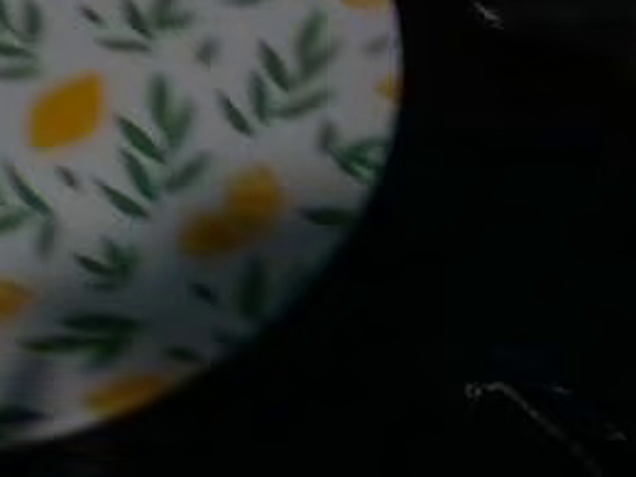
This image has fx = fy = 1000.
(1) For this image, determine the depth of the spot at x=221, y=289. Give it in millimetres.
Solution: Its depth is about 197 mm.
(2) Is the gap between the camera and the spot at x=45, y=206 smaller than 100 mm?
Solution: Nope
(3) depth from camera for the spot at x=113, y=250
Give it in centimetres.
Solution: Roughly 19.9 cm.
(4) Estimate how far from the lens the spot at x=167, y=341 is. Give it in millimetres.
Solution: Maybe 189 mm.
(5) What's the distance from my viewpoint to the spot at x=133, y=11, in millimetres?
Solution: I'd say 230 mm.
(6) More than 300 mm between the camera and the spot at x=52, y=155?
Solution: Nope
